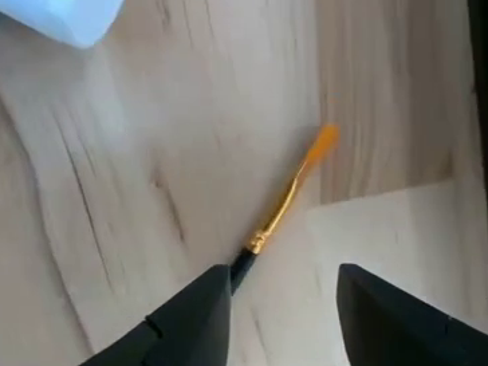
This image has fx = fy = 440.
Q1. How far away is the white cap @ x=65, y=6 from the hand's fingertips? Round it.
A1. About 8 cm from the white cap @ x=65, y=6.

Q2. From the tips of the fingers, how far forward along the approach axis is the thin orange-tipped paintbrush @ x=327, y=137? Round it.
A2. 3 cm from the fingertips.

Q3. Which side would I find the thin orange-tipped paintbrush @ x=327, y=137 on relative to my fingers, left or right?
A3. Should be right.

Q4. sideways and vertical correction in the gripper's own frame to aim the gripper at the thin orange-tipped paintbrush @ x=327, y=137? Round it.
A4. Shift 1 cm right and 3 cm up.

